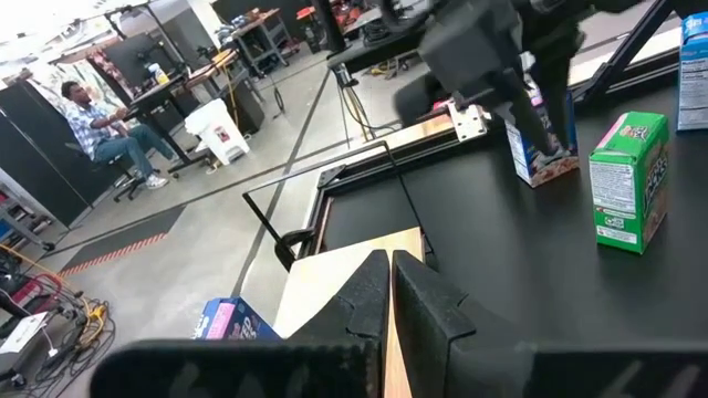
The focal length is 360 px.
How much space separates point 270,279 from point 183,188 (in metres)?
2.46

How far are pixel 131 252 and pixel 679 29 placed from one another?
3.72 m

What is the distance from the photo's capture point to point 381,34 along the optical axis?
3.281 ft

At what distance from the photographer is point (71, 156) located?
453.7 cm

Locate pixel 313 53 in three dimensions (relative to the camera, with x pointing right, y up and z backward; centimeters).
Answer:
(-75.0, 255.9, -614.5)

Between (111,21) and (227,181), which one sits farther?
(111,21)

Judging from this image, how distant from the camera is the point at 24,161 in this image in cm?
404.9

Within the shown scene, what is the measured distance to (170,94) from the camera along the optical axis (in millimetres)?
3728

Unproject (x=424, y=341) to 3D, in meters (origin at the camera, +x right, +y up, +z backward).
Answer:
(0.013, -0.027, -0.070)

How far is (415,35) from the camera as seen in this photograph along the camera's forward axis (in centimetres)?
96.8

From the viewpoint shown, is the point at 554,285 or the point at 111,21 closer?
the point at 554,285

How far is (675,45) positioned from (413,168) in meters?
0.49

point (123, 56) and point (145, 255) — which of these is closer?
point (145, 255)

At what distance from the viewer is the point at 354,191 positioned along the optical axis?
702 mm

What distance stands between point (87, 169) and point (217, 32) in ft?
8.25

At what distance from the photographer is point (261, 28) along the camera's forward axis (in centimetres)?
543.7

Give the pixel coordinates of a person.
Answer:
(105, 122)

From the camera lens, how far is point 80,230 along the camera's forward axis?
430.4 centimetres
